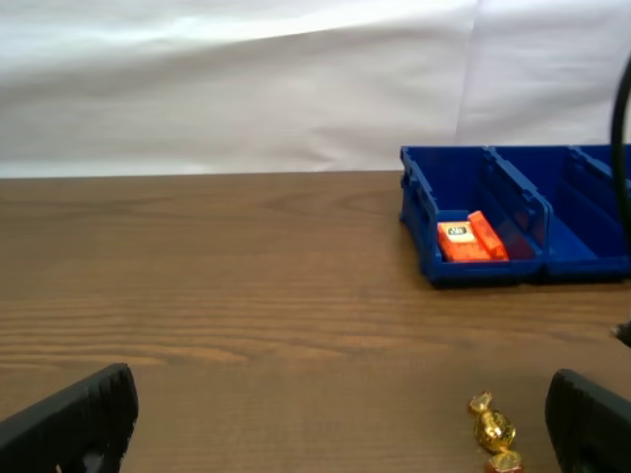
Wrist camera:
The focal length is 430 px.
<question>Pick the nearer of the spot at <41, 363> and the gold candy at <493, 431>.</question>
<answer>the gold candy at <493, 431></answer>
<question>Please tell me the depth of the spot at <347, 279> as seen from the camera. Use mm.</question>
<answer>406 millimetres</answer>
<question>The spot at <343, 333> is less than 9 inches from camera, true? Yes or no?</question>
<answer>no</answer>
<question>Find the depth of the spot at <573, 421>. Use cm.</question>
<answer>7.9 centimetres</answer>
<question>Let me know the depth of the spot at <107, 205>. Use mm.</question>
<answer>546 millimetres</answer>
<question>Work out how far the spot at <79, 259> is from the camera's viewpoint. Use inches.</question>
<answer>17.5 inches</answer>
